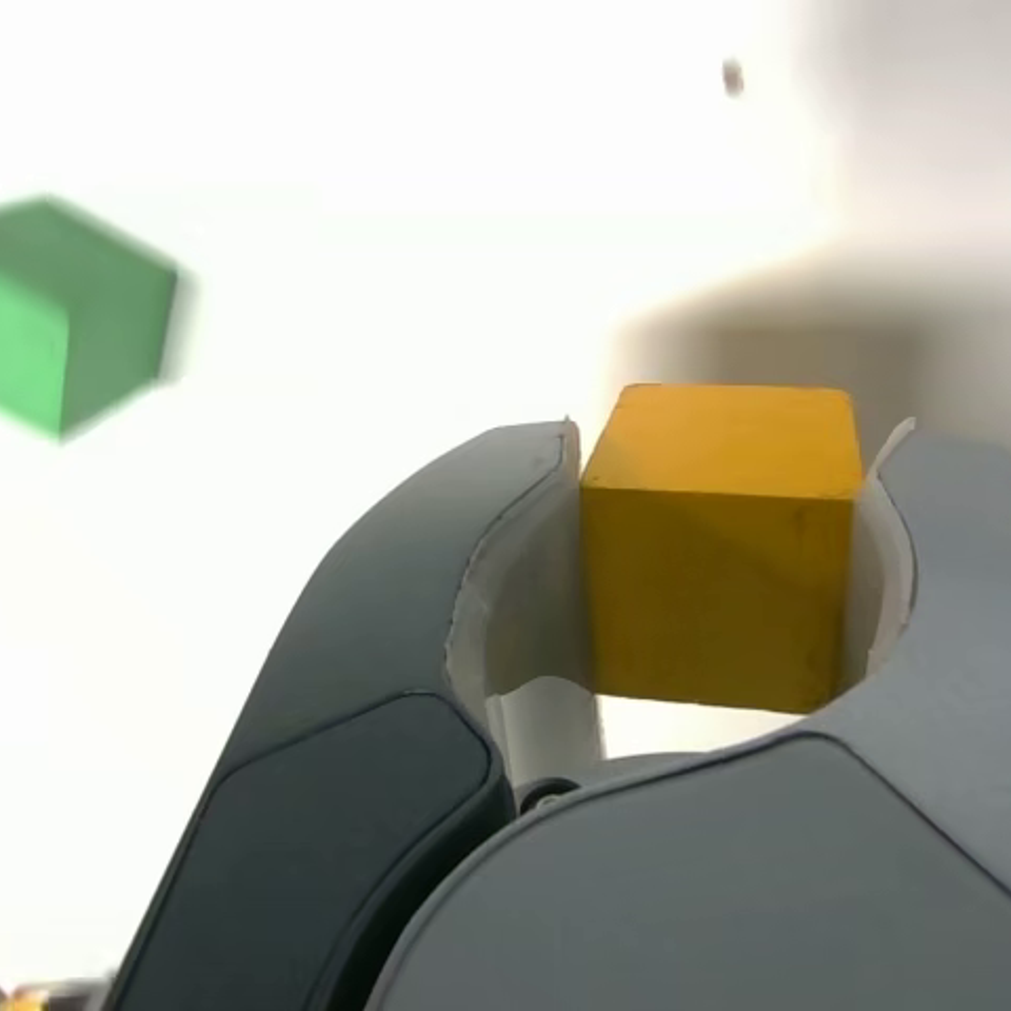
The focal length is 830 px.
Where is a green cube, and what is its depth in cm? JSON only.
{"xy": [43, 310], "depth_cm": 18.9}
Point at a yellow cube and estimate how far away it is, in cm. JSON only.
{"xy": [721, 489], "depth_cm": 11.1}
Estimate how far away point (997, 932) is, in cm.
5.0
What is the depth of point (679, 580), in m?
0.118
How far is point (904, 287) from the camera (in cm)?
18.5
